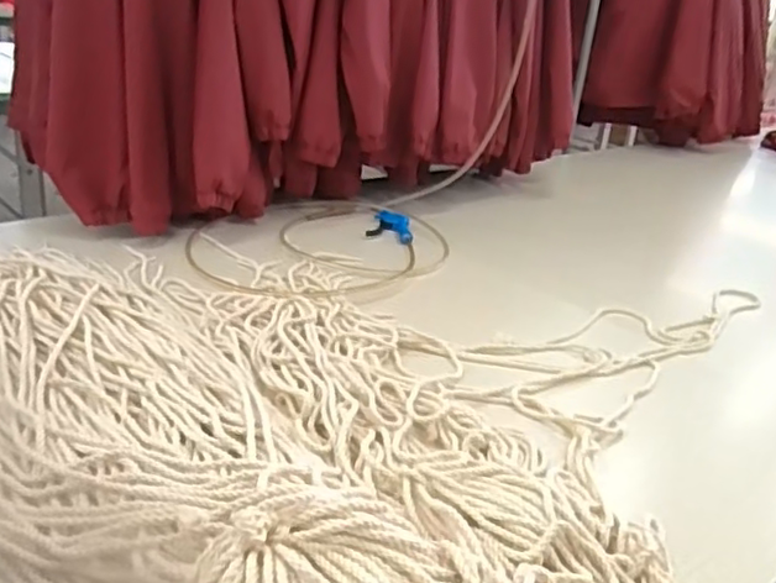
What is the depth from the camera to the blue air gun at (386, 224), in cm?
140.2
